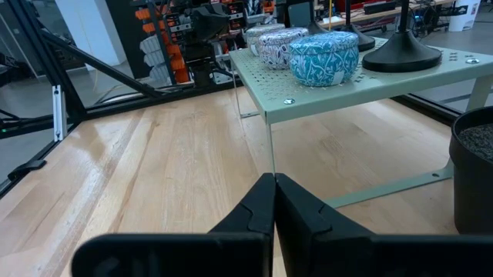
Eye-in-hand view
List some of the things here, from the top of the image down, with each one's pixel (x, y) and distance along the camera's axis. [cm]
1. black round stand: [313, 28]; 42.0 cm
2. black round stand: [366, 43]; 31.2 cm
3. blue patterned tin: [273, 51]; 28.8 cm
4. black round stand: [402, 52]; 22.8 cm
5. blue patterned tin: [331, 58]; 20.6 cm
6. black plant pot: [473, 174]; 18.7 cm

